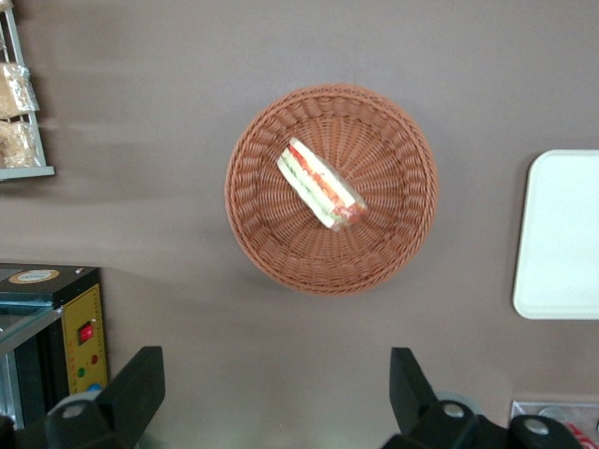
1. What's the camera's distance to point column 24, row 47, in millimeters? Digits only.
562
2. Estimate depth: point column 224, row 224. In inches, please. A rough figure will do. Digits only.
24
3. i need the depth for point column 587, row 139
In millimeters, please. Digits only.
554
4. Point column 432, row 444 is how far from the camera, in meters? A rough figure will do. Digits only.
0.09
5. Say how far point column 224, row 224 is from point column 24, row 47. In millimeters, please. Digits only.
376
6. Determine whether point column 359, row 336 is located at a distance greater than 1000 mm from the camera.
No
